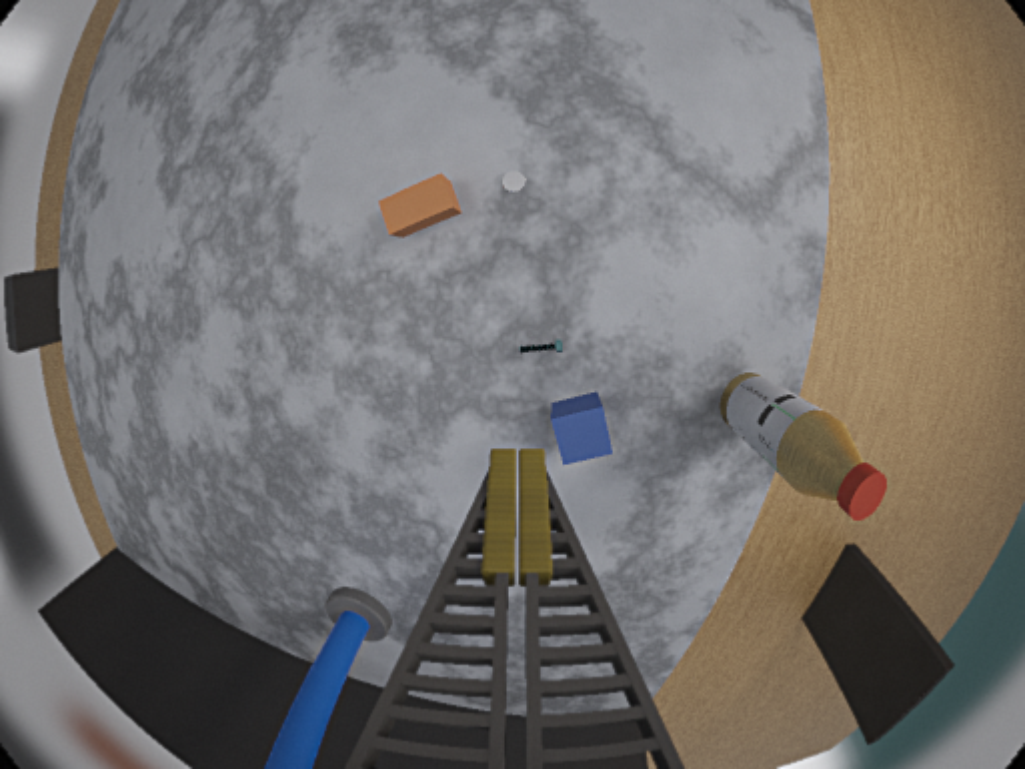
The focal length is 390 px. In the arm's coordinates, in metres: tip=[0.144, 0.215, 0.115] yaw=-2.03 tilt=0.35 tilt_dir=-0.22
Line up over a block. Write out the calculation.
Block: at (581, 427)
Going straight down, the gripper lands at: (540, 341)
Gap right in the picture ≈ 0.033 m
Gap up in the picture ≈ -0.057 m
Picture right, in the arm's axes = (cos(yaw), sin(yaw)) = (cos(-2.03), sin(-2.03)) = (-0.443, -0.896)
Picture up, in the arm's axes = (-sin(yaw), cos(yaw)) = (0.896, -0.443)
Move = gap right × picture right + gap up × picture up = 0.033 × (-0.443, -0.896) + (-0.057) × (0.896, -0.443) = (-0.066, -0.004) m
New position = tip + move = (0.144, 0.215) + (-0.066, -0.004) = (0.078, 0.211) m
Length of the move = √((-0.066)² + (-0.004)²) = 0.066 m
Lined up to begin with (within 0.02 m)? 0.066 ≥ 0.02, so no
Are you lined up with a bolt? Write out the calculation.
Bolt: at (543, 347)
Going straight down, the gripper lands at: (540, 341)
Gap right in the picture ≈ 0.002 m
Gap up in the picture ≈ -0.004 m
Picture right, in the arm's axes = (cos(yaw), sin(yaw)) = (cos(-2.03), sin(-2.03)) = (-0.443, -0.896)
Picture up, in the arm's axes = (-sin(yaw), cos(yaw)) = (0.896, -0.443)
Move = gap right × picture right + gap up × picture up = 0.002 × (-0.443, -0.896) + (-0.004) × (0.896, -0.443) = (-0.004, 0.000) m
New position = tip + move = (0.144, 0.215) + (-0.004, 0.000) = (0.140, 0.215) m
Length of the move = √((-0.004)² + 0.000²) = 0.004 m
Lined up (within 0.02 m)? 0.004 < 0.02, so yes
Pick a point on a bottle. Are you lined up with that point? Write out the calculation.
Bottle: at (801, 443)
Going straight down, the gripper lands at: (540, 341)
Gap right in the picture ≈ 0.164 m
Gap up in the picture ≈ -0.036 m
Picture right, in the arm's axes = (cos(yaw), sin(yaw)) = (cos(-2.03), sin(-2.03)) = (-0.443, -0.896)
Picture up, in the arm's axes = (-sin(yaw), cos(yaw)) = (0.896, -0.443)
Move = gap right × picture right + gap up × picture up = 0.164 × (-0.443, -0.896) + (-0.036) × (0.896, -0.443) = (-0.105, -0.131) m
New position = tip + move = (0.144, 0.215) + (-0.105, -0.131) = (0.039, 0.084) m
Length of the move = √((-0.105)² + (-0.131)²) = 0.168 m
Lined up (within 0.02 m)? 0.168 ≥ 0.02, so no
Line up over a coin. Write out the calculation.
Coin: at (513, 181)
Going straight down, the gripper lands at: (540, 341)
Gap right in the picture ≈ -0.021 m
Gap up in the picture ≈ 0.129 m
Picture right, in the arm's axes = (cos(yaw), sin(yaw)) = (cos(-2.03), sin(-2.03)) = (-0.443, -0.896)
Picture up, in the arm's axes = (-sin(yaw), cos(yaw)) = (0.896, -0.443)
Move = gap right × picture right + gap up × picture up = -0.021 × (-0.443, -0.896) + 0.129 × (0.896, -0.443) = (0.125, -0.038) m
New position = tip + move = (0.144, 0.215) + (0.125, -0.038) = (0.269, 0.177) m
Length of the move = √(0.125² + (-0.038)²) = 0.131 m
Lined up to begin with (within 0.02 m)? 0.131 ≥ 0.02, so no
